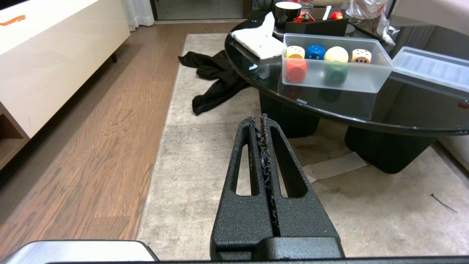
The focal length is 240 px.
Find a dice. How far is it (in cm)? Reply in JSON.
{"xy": [360, 54], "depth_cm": 64.4}
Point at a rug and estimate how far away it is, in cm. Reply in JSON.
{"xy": [391, 221], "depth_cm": 77.8}
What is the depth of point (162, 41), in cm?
192.3
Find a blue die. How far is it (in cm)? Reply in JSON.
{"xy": [316, 51], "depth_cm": 65.4}
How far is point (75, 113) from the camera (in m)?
1.20
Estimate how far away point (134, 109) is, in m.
1.23
